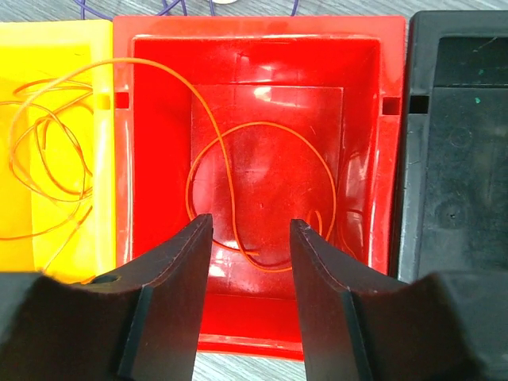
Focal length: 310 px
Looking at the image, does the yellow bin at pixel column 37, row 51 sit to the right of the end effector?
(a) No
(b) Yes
a
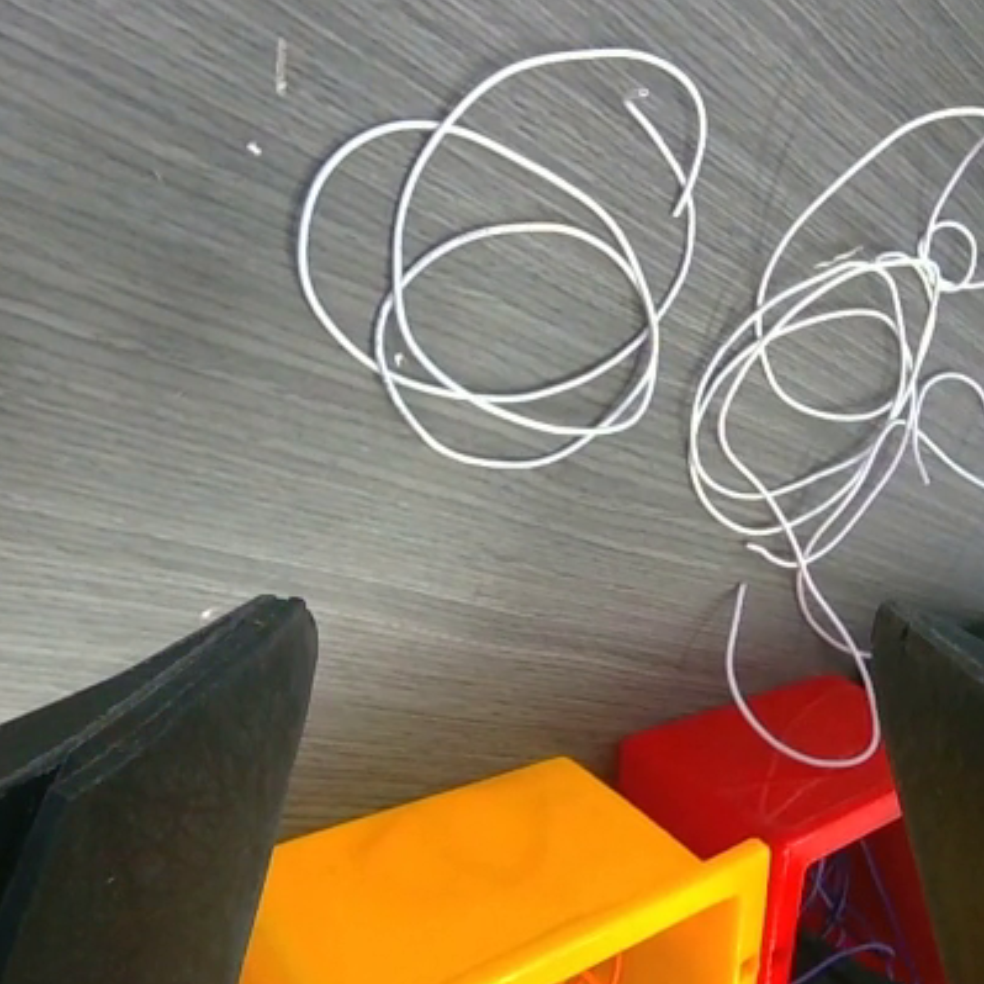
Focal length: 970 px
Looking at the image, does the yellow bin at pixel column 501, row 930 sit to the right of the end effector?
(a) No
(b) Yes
a
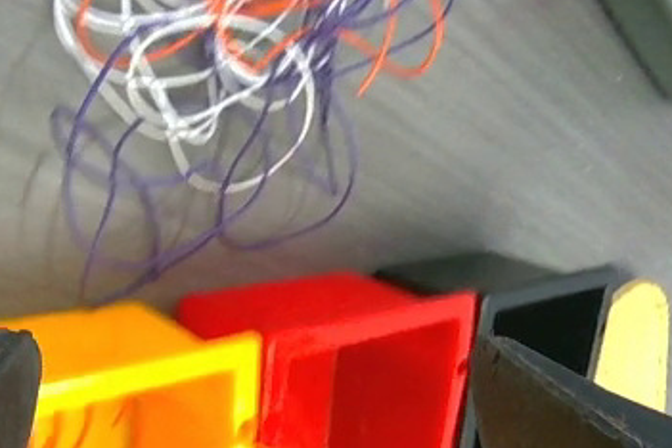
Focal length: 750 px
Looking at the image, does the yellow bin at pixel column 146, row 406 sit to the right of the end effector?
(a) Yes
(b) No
b
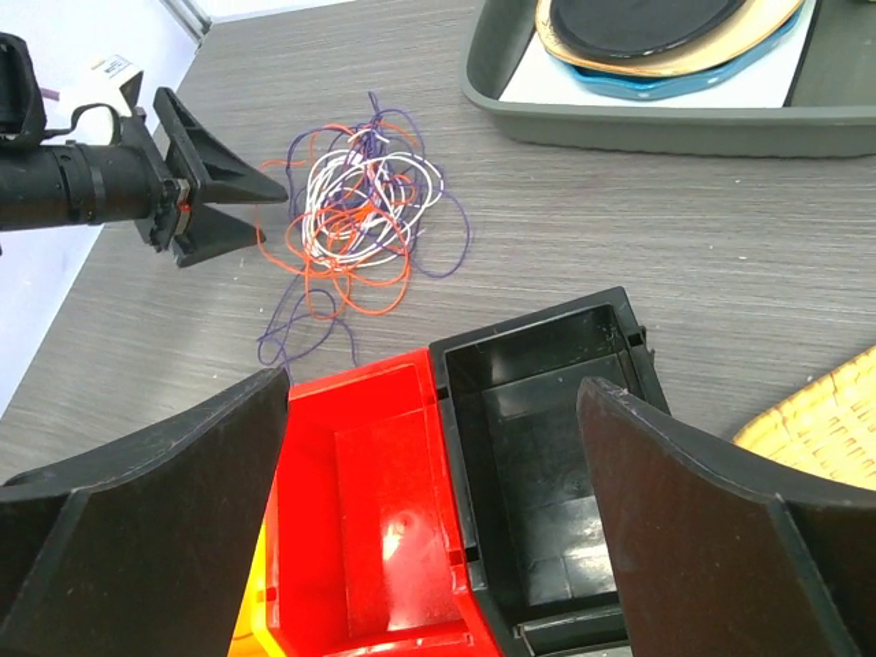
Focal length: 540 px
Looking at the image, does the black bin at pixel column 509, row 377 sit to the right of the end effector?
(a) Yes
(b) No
a
